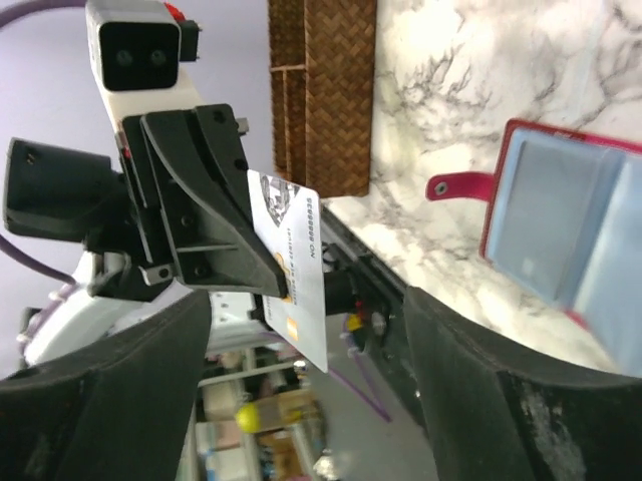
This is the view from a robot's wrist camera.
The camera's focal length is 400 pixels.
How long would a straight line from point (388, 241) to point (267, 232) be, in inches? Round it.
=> 12 inches.
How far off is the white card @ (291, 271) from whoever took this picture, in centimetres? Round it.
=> 18 centimetres.
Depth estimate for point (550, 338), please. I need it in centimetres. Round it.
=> 26 centimetres.
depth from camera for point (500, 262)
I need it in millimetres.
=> 274 millimetres.
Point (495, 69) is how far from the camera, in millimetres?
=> 271 millimetres.
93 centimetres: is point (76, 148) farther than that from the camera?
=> Nope.
